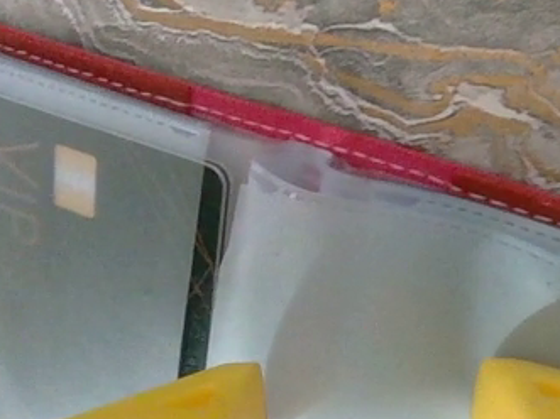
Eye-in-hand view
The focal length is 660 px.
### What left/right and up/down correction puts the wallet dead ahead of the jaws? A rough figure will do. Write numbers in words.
Left by zero centimetres / up by two centimetres

